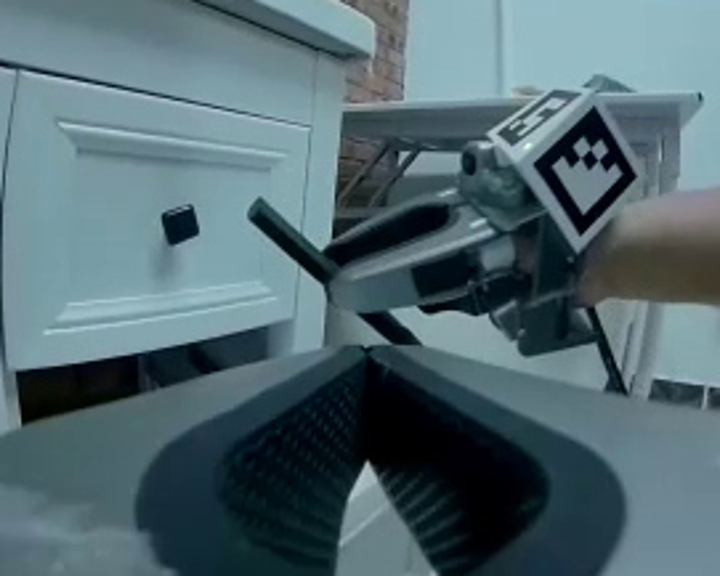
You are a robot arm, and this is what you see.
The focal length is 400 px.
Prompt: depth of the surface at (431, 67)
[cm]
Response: Roughly 114.0cm.

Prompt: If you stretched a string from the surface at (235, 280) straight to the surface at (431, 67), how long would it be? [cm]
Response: Roughly 107.5cm.

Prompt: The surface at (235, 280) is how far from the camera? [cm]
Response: Roughly 39.8cm.

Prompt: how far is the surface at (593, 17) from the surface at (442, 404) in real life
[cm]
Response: Roughly 122.6cm.

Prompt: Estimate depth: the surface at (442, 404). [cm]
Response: Roughly 8.8cm.

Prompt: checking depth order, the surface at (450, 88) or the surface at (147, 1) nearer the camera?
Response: The surface at (147, 1).

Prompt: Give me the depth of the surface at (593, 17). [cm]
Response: Roughly 84.0cm.

